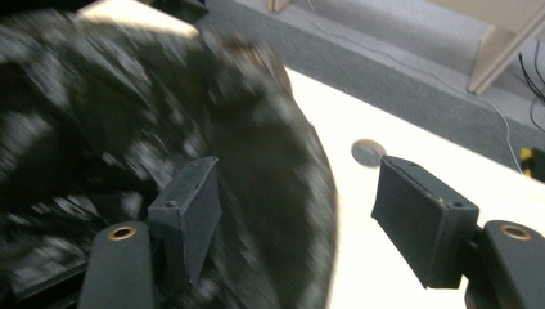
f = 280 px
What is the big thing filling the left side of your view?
It looks like a dark, shiny plastic bag, blurred in the picture.
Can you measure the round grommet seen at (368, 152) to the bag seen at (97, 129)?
About 12.5 in
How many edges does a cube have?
12 edges
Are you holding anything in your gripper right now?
No, nothing is held.
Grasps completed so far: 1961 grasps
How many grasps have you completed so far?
1961 grasps
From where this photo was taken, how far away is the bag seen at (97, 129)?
About 7.4 in
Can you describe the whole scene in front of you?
A white tabletop with a round grey disc-like spot on it stretches across the view, with a grey floor and some thin cables beyond it. A dark, crinkled plastic covering takes up much of the left side. The two dark jaws of the gripper reach in from the bottom.
